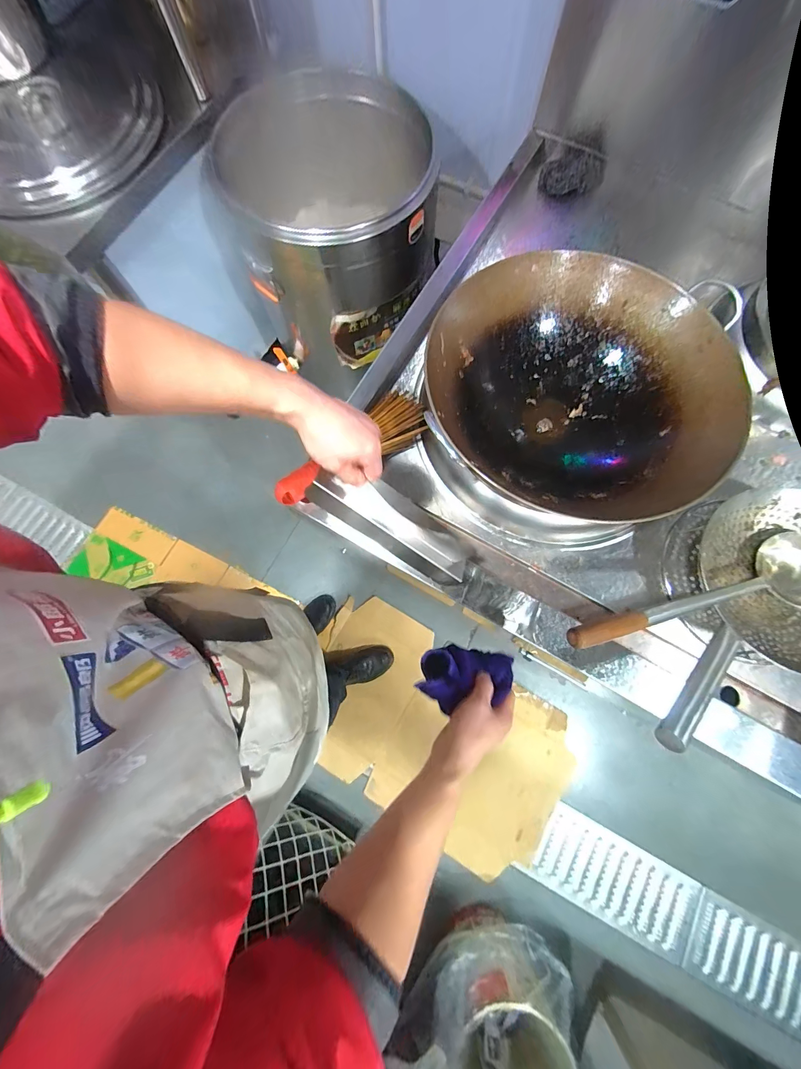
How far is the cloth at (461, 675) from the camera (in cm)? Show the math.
Edges: (414, 686), (512, 686)
True size ≈ 13.1 cm
Size in pixels = 512 − 414 = 98 px
Focal length ≈ 360 px
Distance = focal length × true size ÷ size in pixels = 360 × 13.1 ÷ 98 = 48.1 cm
